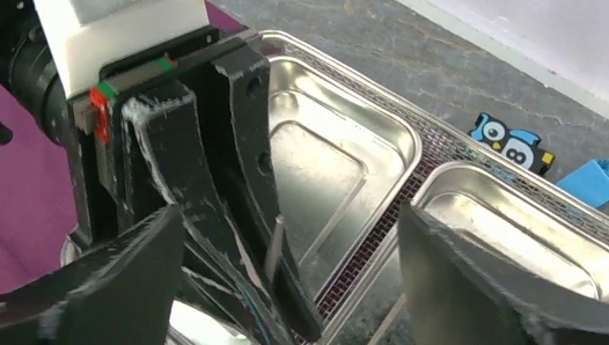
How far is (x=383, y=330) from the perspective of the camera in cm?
37.6

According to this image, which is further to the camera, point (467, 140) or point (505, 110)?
point (505, 110)

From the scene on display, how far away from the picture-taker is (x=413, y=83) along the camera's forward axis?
468mm

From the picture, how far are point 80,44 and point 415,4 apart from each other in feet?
1.384

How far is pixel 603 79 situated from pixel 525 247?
0.179 meters

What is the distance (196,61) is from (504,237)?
0.312 m

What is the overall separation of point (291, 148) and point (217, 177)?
244 millimetres

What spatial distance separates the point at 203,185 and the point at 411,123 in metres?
0.244

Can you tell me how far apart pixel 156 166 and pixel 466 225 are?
30.5 cm

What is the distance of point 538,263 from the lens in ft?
1.275

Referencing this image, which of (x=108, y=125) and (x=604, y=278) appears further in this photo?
(x=604, y=278)

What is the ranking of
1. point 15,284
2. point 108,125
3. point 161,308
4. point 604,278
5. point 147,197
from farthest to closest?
point 15,284, point 604,278, point 147,197, point 108,125, point 161,308

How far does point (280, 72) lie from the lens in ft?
1.424

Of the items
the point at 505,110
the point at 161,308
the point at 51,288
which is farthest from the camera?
the point at 505,110

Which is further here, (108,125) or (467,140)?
(467,140)

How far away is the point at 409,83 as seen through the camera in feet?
1.536

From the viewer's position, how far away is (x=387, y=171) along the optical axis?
1.391 ft

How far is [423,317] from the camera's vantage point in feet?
0.408

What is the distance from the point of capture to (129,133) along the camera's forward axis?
0.157 metres

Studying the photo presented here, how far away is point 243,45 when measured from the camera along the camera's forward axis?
183 mm

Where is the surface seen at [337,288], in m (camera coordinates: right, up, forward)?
(0.023, -0.080, 0.347)

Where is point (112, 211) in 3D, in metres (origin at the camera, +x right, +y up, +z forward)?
(-0.078, -0.016, 0.202)

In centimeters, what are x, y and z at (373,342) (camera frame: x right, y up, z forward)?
(5.1, -12.5, 37.4)
